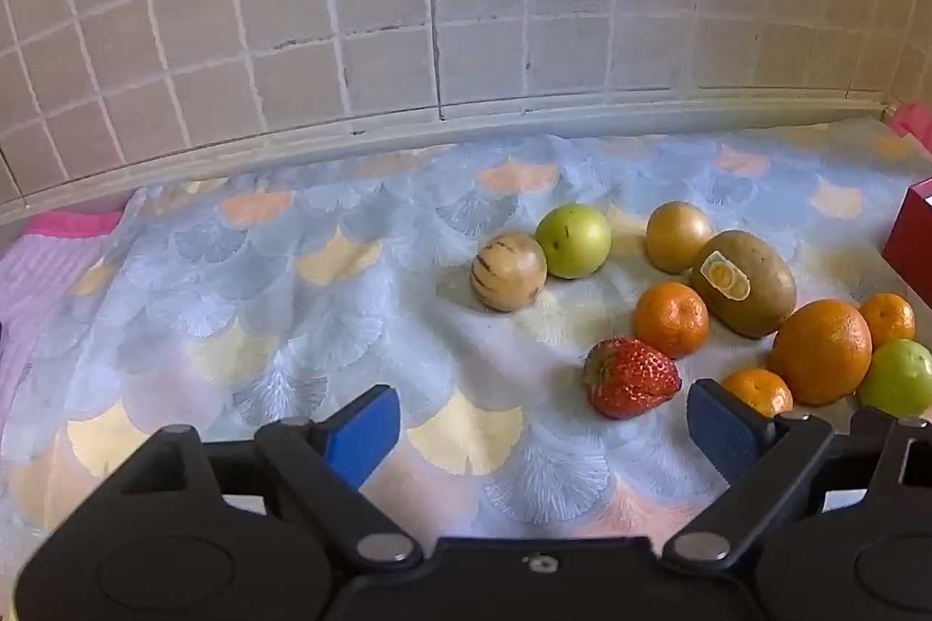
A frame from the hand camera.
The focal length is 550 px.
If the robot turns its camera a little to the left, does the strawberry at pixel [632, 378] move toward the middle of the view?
no
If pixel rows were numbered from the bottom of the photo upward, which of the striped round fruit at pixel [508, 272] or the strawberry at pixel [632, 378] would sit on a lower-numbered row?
the strawberry
